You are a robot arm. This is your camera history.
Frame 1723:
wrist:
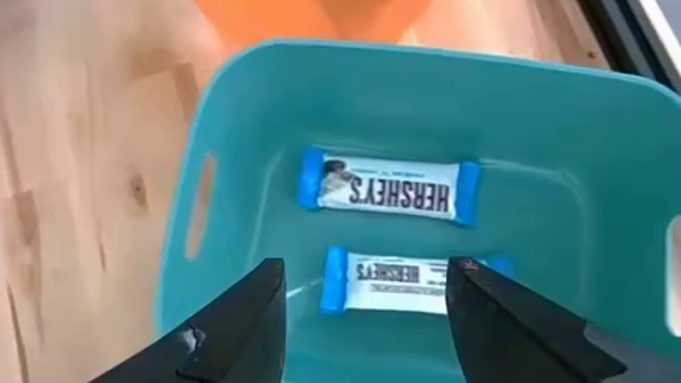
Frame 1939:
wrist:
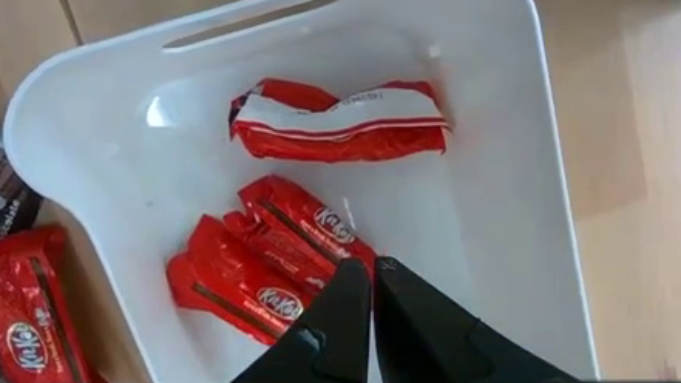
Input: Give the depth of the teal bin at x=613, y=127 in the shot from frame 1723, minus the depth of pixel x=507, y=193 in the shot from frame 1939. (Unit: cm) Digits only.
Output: 4.6
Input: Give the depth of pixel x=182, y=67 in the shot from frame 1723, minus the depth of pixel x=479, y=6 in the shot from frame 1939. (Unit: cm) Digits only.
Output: 15.6
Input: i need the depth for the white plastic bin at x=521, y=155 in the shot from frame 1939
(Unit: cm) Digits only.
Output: 15.8
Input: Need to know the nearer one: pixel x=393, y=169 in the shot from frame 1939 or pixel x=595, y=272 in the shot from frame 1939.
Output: pixel x=393, y=169 in the shot from frame 1939
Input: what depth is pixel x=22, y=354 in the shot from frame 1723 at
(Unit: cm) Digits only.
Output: 26.3
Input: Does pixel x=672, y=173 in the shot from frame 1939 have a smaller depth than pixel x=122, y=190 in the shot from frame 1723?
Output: Yep.
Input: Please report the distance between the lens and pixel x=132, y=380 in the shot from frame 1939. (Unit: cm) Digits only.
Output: 21.5
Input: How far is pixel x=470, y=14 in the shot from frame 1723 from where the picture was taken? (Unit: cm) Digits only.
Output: 29.9
